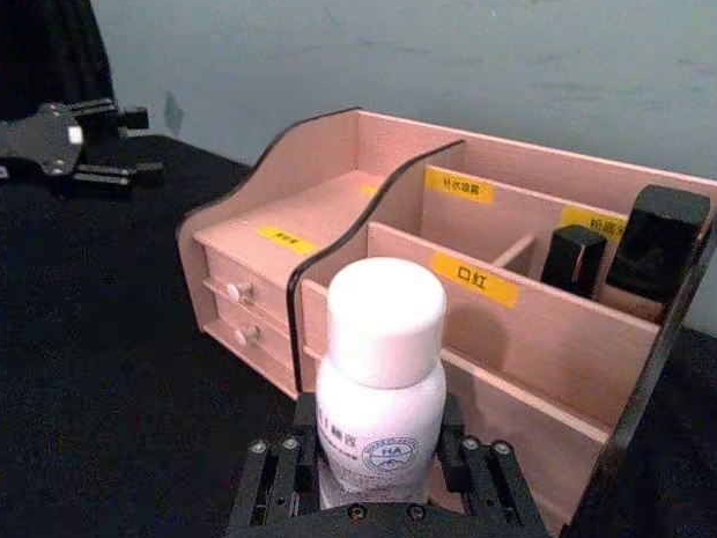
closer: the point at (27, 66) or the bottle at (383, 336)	The bottle at (383, 336).
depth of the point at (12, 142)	31.9 cm.
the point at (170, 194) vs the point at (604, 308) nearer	The point at (604, 308).
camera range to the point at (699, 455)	25.4 cm.
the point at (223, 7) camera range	59.2 cm.
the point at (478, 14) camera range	37.8 cm.
